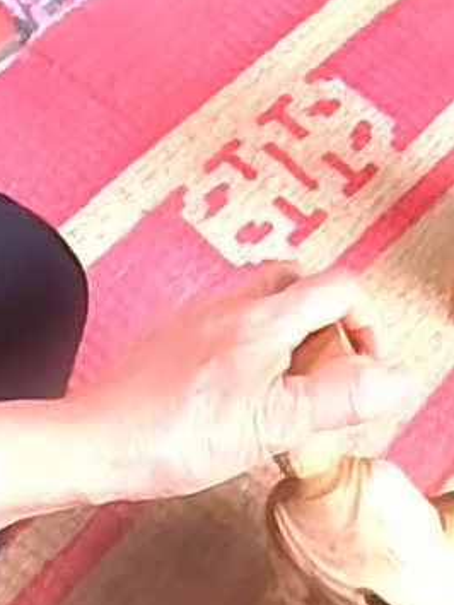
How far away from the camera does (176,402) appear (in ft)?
1.260

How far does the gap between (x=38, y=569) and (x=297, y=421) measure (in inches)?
9.45

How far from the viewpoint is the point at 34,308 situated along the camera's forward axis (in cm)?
53.4

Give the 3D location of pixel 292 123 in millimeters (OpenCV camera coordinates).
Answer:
(41, -112, 678)

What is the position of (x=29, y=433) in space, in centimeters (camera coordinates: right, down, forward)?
(-6.6, 4.3, 37.3)

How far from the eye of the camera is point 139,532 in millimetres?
582

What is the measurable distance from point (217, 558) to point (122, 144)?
261 mm

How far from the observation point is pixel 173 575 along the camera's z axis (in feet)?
1.865

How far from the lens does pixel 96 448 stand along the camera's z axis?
376 millimetres

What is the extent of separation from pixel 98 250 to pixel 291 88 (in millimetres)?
163

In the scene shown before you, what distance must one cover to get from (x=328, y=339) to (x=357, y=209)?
0.240 metres

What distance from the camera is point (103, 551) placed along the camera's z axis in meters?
0.580

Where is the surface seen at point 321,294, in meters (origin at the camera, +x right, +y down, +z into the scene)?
(0.037, -0.003, 0.427)

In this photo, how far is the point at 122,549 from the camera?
57.8 centimetres

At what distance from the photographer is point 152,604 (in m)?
0.563

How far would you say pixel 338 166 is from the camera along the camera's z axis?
0.669m

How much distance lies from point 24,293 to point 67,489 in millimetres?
174
